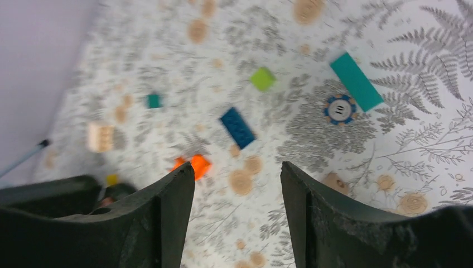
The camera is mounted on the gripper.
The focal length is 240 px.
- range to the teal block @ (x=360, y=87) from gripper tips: 22.2 centimeters.
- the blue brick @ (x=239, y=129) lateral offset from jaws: Right by 0.1 centimeters.
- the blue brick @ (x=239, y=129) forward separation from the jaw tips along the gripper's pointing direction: 17.4 centimeters.
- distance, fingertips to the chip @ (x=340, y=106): 22.3 centimeters.
